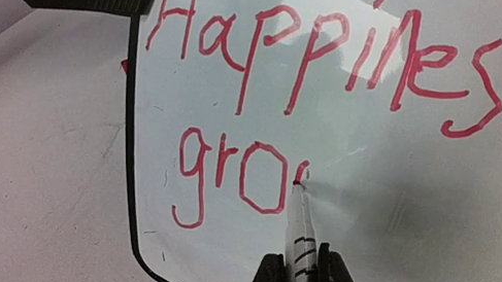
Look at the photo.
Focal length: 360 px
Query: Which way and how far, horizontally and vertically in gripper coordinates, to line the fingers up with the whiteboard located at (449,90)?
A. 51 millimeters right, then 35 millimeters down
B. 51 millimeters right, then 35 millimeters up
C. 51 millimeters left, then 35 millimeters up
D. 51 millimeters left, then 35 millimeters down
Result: B. 51 millimeters right, then 35 millimeters up
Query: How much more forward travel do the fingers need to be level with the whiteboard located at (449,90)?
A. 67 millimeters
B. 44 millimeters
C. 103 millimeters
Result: B. 44 millimeters
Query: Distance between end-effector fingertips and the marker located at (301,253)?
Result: 8 millimeters
